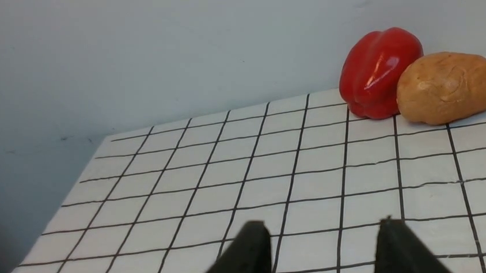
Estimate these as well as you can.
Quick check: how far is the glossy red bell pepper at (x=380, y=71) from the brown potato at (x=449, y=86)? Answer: 2.7 in
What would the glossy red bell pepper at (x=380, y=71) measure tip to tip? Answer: 3.6 in
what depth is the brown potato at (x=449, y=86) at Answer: 17.4 in
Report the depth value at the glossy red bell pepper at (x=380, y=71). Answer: 18.9 in
